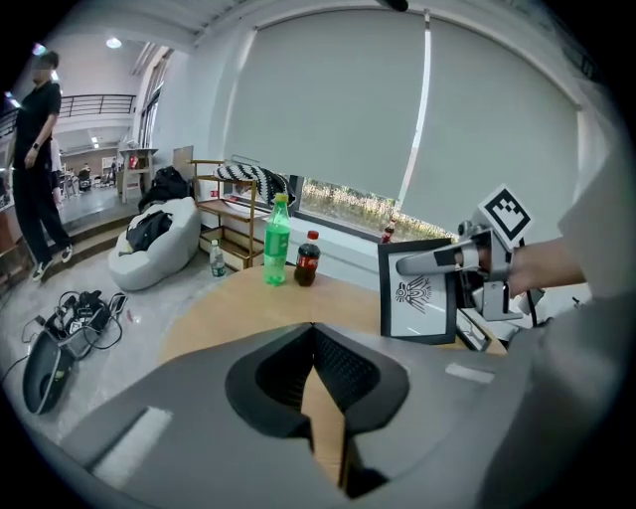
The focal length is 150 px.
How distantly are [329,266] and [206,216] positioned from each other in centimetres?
151.8

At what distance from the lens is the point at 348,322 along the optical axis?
345 millimetres

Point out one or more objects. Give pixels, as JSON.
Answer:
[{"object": "person", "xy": [35, 168]}]

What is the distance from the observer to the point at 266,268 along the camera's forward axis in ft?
1.28

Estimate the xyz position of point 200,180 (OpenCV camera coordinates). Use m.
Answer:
(-1.297, -0.808, 1.369)

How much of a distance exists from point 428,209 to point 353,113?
2.825 ft

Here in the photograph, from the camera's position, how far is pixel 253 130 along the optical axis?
114.7cm

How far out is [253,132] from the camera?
115.3 centimetres

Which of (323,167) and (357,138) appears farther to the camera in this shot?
(323,167)

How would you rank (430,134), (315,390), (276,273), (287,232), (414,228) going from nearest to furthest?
(315,390) → (287,232) → (276,273) → (430,134) → (414,228)

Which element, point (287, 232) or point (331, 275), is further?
point (331, 275)

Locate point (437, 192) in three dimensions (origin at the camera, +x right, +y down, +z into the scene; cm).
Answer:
(83.4, -39.9, 80.6)

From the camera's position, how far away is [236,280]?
15.55 inches

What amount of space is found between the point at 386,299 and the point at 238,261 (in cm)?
106.4

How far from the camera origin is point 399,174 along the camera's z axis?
2.861 ft

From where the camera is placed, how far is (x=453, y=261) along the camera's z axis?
144 millimetres

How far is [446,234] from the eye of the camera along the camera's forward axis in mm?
971

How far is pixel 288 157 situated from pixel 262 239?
73.2 cm
